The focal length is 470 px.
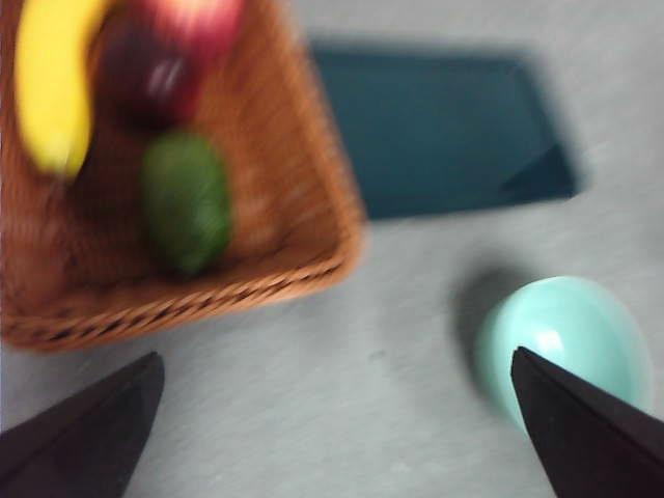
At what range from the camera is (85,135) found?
0.895ft

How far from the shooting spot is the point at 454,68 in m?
0.450

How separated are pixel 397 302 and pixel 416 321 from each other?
0.065 ft

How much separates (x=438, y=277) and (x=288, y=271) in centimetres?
15.0

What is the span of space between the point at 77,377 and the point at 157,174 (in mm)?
123

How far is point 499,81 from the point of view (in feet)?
1.527

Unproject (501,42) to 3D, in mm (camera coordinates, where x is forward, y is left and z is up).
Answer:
(493, -168, 216)

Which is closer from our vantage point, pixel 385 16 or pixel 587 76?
pixel 385 16

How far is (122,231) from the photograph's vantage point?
0.291 metres

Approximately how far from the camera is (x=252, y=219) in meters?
0.323

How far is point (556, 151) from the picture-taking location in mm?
459

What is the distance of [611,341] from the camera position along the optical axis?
355 mm

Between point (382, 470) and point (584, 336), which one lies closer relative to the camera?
point (382, 470)

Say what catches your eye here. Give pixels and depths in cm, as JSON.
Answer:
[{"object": "avocado", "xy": [188, 202], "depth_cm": 25.5}]

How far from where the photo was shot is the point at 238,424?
0.288m

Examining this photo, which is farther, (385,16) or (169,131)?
(385,16)

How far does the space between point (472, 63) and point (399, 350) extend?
0.965 feet

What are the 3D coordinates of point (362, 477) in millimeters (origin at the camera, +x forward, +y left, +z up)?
(303, -15, -146)
